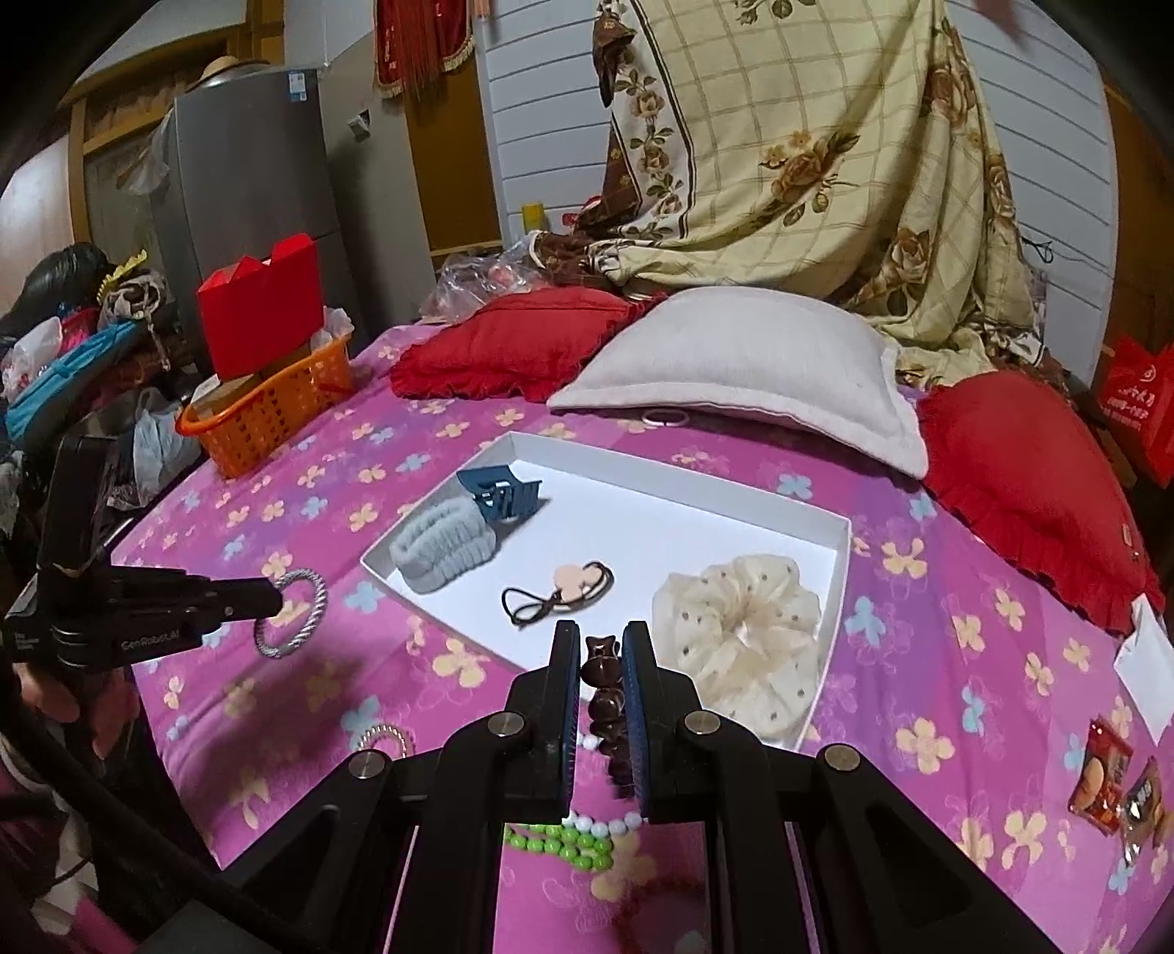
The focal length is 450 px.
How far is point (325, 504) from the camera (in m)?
0.458
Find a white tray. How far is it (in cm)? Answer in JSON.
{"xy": [646, 518], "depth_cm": 38.3}
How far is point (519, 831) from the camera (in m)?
0.203
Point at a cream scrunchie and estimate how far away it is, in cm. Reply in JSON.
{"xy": [739, 624], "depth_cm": 25.9}
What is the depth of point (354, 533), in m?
0.412
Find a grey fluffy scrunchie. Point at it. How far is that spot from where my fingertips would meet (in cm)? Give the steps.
Where the fingertips would meet: pixel (594, 646), depth ≈ 12.9 cm
Grey fluffy scrunchie: pixel (450, 538), depth ≈ 33.3 cm
Forward = object depth - fingertip depth = 33.3 - 12.9 = 20.4 cm
Right of the fingertips ≈ -10.8 cm
Down from the fingertips ≈ -2.4 cm
Straight-line distance = √(forward² + right² + down²) = √(20.4² + (-10.8)² + (-2.4)²) = 23.2 cm
